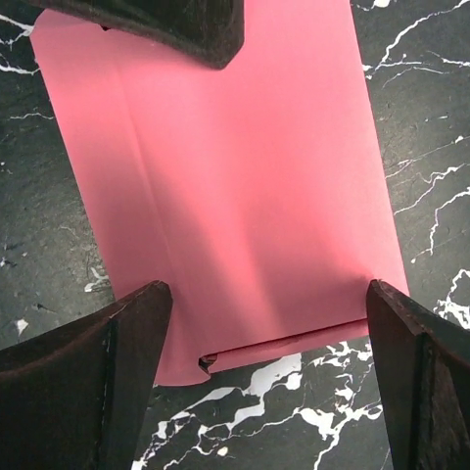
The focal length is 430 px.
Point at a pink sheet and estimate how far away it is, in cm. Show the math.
Location: (227, 162)
Edges: (85, 204), (377, 143)
Span in the image = √((377 − 85)² + (204 − 143)²) = 298 px
True span ≈ 10.3 cm
Depth = focal length × true span / span in the image = 430 × 10.3 / 298 = 14.9 cm
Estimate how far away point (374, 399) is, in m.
0.20
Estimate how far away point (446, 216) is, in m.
0.20
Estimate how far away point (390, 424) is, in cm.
11.9
